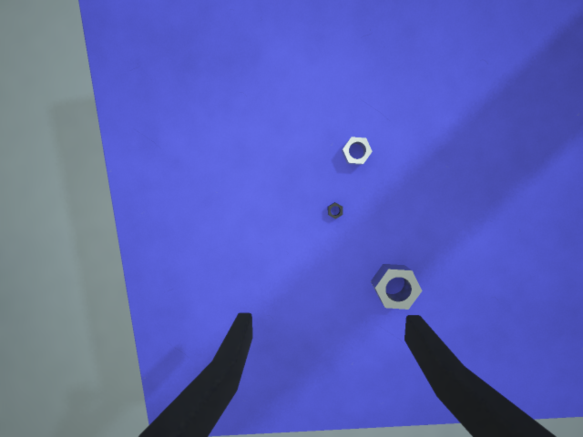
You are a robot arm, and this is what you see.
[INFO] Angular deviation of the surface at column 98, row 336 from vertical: 90 deg
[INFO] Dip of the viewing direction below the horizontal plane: 84 deg
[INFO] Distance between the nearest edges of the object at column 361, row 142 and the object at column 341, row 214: 2.7 centimeters
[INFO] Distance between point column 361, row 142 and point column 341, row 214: 4.7 centimeters
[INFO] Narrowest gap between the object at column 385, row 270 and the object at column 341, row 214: 4.4 centimeters
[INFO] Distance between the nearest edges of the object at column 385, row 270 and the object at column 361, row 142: 6.9 centimeters
